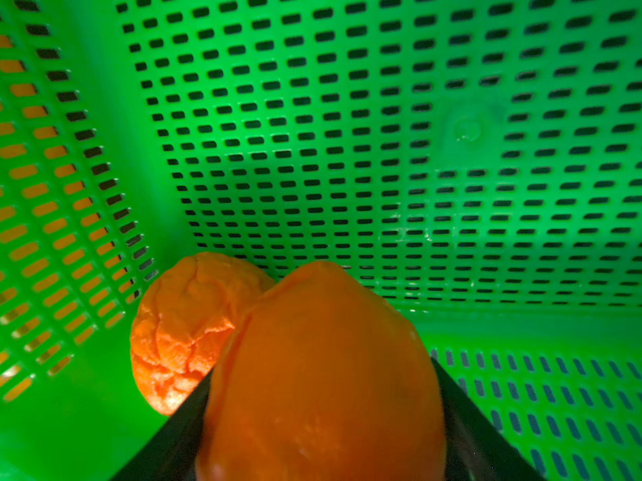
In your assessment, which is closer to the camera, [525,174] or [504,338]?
[525,174]

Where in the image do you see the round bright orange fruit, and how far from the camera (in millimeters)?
(321, 375), 67 millimeters

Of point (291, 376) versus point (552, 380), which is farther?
point (552, 380)

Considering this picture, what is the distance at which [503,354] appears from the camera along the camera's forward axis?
15.4 centimetres

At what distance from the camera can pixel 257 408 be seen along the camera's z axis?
6.8 centimetres

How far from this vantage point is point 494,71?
0.334 feet

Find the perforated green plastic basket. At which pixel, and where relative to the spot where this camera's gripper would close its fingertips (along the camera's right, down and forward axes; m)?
[391,145], offset (0.033, -0.087, 0.026)

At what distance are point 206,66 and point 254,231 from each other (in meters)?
0.08

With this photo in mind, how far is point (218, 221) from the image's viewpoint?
0.16m

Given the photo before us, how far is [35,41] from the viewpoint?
0.347 feet

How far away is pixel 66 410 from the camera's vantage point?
126 millimetres

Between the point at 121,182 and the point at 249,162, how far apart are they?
0.07m

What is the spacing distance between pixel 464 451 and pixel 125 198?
178 millimetres

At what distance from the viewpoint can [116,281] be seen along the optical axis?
147 mm

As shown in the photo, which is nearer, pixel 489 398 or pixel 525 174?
pixel 525 174

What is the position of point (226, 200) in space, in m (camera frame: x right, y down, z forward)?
(-0.054, -0.022, 0.153)

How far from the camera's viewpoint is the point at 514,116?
0.11m

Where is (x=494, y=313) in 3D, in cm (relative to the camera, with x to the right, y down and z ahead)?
(9.8, 3.8, 15.6)

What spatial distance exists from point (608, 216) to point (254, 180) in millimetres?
165
